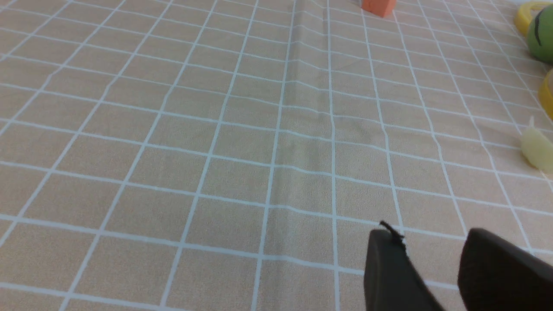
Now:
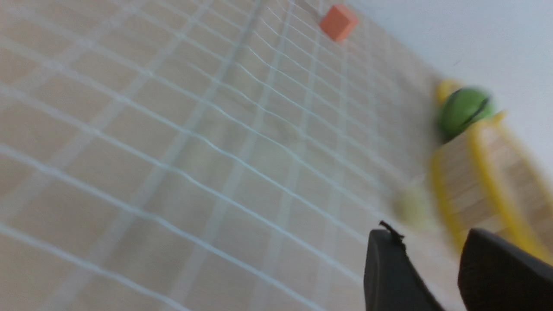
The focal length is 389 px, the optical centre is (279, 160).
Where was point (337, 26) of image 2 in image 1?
[380, 1]
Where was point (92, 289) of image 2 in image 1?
out of view
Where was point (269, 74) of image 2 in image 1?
[330, 77]
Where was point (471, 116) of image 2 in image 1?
out of view
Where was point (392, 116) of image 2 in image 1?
[475, 66]
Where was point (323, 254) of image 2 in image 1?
[455, 240]
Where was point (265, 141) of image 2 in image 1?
[351, 145]
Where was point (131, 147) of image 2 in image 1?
[231, 199]
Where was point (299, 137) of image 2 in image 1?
[383, 128]
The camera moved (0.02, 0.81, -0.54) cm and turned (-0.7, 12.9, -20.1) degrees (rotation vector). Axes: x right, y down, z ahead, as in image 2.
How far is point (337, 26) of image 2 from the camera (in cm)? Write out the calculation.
In image 1: (380, 1)
Lens distortion: small
Corrected for the turn = (380, 1) rotated by (0.7, -12.9, 20.1) degrees = (339, 31)
Parallax in y = 31 − 26 = 5 px, too small to triangulate
Depth by eye ≈ 54.0 cm
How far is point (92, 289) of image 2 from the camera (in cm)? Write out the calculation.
In image 1: out of view, so can't triangulate
Depth by eye ≈ 17.5 cm
